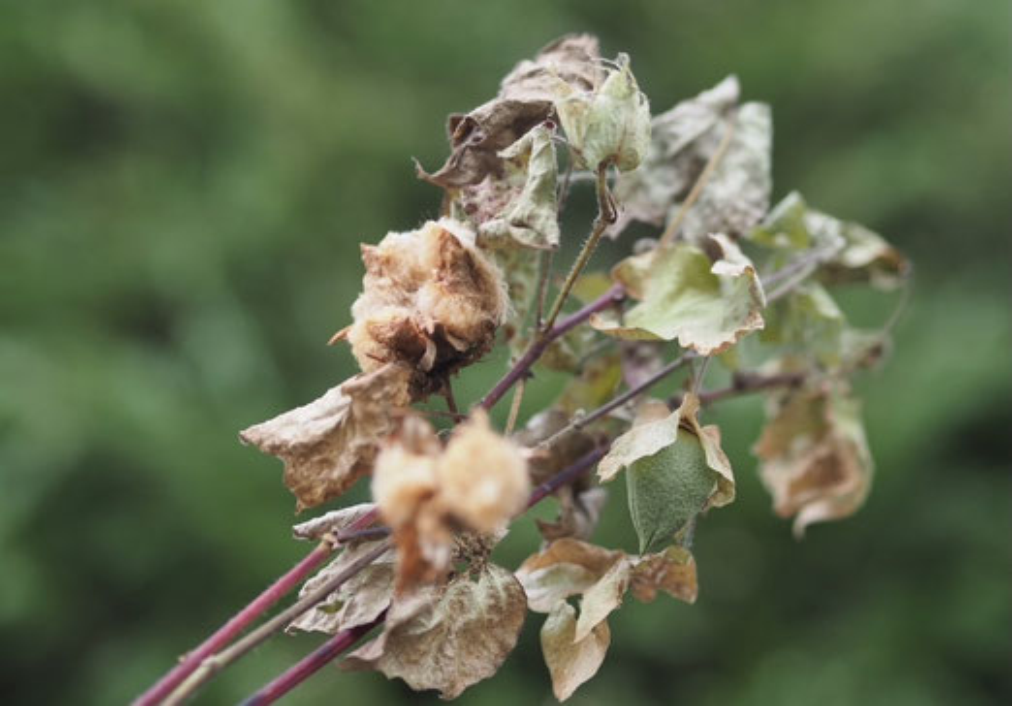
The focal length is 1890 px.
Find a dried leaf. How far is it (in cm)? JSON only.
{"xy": [516, 109], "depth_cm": 44.4}
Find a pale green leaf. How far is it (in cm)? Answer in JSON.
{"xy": [689, 297], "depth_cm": 46.7}
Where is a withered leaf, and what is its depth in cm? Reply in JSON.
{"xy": [448, 633], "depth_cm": 41.9}
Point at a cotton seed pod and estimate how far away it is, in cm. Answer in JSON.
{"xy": [427, 303], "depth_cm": 41.2}
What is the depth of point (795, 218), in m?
0.533
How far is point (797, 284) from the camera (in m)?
0.537
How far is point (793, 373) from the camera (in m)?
0.569
